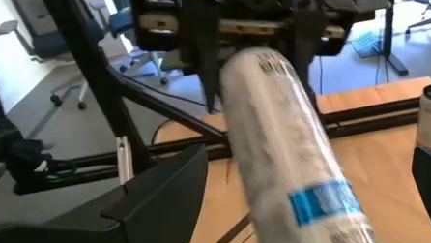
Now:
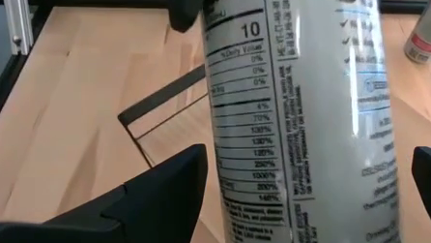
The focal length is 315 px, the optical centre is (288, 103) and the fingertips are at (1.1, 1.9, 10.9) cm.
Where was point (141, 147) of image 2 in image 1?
out of view
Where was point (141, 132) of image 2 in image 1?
out of view
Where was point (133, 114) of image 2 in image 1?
[226, 240]
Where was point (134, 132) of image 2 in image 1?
out of view
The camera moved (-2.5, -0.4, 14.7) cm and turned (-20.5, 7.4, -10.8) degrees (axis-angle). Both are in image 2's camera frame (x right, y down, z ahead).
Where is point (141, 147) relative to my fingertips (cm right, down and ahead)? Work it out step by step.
Match in image 1: out of view, so can't triangulate
Depth by eye ≈ 23.7 cm
Right of the camera = (x − centre x) × depth / focal length = (141 − 288) × 23.7 / 315 = -11.1 cm
Down from the camera = (y − centre y) × depth / focal length = (147 − 103) × 23.7 / 315 = 3.3 cm
Offset = (right, down, depth) − fingertips = (-11.1, 3.3, 23.7) − (1.1, 1.9, 10.9) = (-12.2, 1.4, 12.8) cm
Is that point where the fingertips would close? no
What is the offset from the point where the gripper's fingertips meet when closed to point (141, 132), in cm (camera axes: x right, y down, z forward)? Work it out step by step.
Match in image 1: out of view, so can't triangulate
Depth by eye ≈ 23.7 cm
Right of the camera = (x − centre x) × depth / focal length = (141 − 288) × 23.7 / 315 = -11.1 cm
Down from the camera = (y − centre y) × depth / focal length = (132 − 103) × 23.7 / 315 = 2.2 cm
Offset = (right, down, depth) − fingertips = (-11.1, 2.2, 23.7) − (1.1, 1.9, 10.9) = (-12.2, 0.3, 12.8) cm
Is that point where the fingertips would close? no
